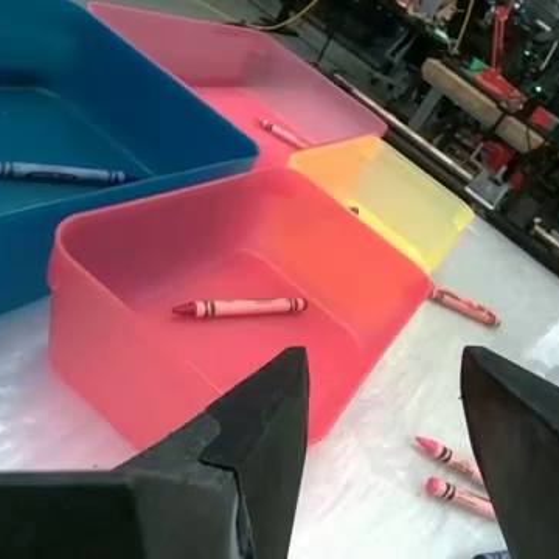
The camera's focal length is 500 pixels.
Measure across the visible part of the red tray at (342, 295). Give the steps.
Actual size ≈ 20.3 cm
Opposite edges: (51, 316), (424, 299)
Size in pixels = √((424 − 51)² + (316 − 299)²) = 373 px
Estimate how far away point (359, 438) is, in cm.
28.7
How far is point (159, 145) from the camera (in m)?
0.369
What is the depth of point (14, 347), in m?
0.227
